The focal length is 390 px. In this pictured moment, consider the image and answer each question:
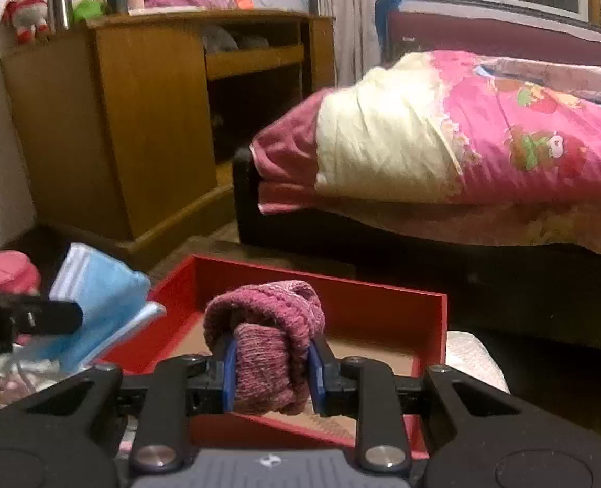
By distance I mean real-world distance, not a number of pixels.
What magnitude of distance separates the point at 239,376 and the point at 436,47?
272.4 centimetres

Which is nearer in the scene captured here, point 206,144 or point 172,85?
point 172,85

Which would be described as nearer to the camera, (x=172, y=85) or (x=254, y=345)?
(x=254, y=345)

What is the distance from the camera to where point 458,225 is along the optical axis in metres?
0.46

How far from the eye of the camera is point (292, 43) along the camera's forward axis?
136.9 centimetres

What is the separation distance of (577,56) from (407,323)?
106.17 inches

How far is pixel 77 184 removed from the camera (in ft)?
2.71

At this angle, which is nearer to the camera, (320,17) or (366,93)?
(366,93)

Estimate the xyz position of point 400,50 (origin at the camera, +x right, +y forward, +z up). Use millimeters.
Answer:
(681, 2303, 1279)

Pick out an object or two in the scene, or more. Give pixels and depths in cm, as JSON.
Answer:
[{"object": "rolled dusty-pink knitted sock", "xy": [266, 336], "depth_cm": 12.6}]

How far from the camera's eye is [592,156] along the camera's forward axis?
14.29 inches

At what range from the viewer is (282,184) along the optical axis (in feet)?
1.77

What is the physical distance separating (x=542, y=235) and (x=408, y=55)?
1228 mm

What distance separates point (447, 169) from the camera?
427 mm

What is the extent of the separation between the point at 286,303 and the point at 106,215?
83.6 cm

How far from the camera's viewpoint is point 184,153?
0.94 metres

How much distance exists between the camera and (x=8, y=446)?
0.04m

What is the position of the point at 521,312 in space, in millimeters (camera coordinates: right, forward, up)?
(319, 492, -97)
